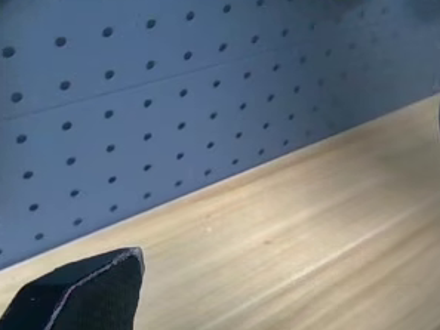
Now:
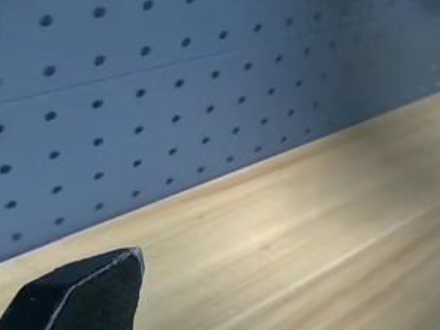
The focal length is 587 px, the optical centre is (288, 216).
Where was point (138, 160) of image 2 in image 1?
[148, 164]
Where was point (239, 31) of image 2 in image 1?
[237, 43]
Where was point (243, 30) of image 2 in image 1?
[241, 42]
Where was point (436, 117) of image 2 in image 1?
[432, 119]
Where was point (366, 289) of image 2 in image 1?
[363, 279]
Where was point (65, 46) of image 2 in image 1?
[78, 63]
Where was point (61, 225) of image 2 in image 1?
[79, 226]
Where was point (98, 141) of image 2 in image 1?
[111, 147]
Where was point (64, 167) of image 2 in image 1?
[81, 172]
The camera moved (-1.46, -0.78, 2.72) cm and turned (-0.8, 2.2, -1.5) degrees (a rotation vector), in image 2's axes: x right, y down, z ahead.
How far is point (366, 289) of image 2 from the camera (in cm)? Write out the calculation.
Match in image 1: (363, 279)
Lens distortion: small
Corrected for the turn = (363, 279) rotated by (0.8, -2.2, 1.5) degrees = (339, 272)
Disparity in x = 339 − 366 = -27 px
Pixels from centre = 339 − 288 = 51 px
Depth = (focal length × move right − pixels from centre × move ahead) ÷ disparity = (587 × (-1.46) − 51 × 2.72) ÷ (-27) = (-857.02 − 138.72) ÷ (-27) = -995.74 ÷ (-27) = 36.9 cm
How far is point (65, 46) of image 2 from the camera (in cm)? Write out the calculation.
Match in image 1: (78, 63)
Lens distortion: small
Corrected for the turn = (78, 63) rotated by (0.8, -2.2, 1.5) degrees = (56, 46)
Disparity in x = 56 − 65 = -9 px, too small to triangulate
Depth ≈ 25.8 cm
